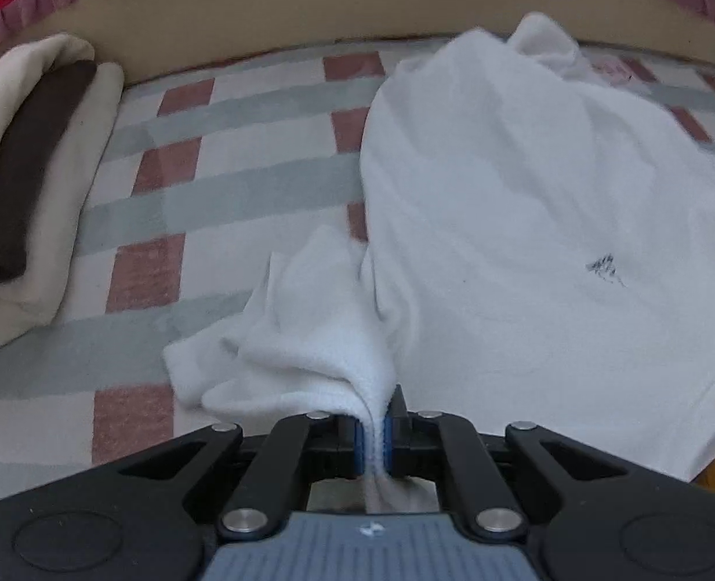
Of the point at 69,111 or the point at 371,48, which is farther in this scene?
the point at 371,48

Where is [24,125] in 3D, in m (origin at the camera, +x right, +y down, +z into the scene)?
(-0.321, -0.162, 0.302)

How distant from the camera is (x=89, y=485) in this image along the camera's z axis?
0.200ft

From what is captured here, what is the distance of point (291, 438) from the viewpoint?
0.296 feet

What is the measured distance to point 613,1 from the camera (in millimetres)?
434

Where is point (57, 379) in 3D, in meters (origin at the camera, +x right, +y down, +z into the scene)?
(-0.232, 0.066, 0.271)

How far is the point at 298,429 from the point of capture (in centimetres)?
9.5

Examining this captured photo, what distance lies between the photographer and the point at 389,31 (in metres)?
0.49

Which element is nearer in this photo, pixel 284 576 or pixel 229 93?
pixel 284 576

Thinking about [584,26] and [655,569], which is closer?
[655,569]

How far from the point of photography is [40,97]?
0.33 meters

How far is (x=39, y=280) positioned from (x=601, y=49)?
0.73 metres

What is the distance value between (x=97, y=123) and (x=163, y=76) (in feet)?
0.43

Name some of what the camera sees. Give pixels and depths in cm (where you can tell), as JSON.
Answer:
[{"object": "checked mat", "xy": [225, 191], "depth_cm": 35.6}, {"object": "white garment", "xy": [538, 197]}, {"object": "small dark logo", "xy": [605, 269]}]

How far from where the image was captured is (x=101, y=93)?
430 mm

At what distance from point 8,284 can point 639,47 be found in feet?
2.77

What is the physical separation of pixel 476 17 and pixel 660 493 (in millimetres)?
590

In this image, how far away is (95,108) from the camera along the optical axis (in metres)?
0.41
